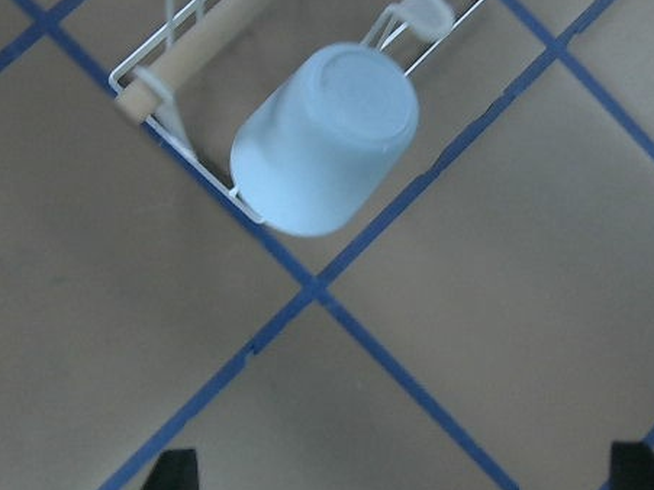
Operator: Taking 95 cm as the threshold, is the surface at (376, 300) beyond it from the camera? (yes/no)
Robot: no
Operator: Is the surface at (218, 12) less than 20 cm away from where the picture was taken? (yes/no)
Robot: no
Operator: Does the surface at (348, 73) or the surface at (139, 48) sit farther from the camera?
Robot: the surface at (139, 48)
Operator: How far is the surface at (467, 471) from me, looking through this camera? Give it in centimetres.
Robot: around 45.2 cm
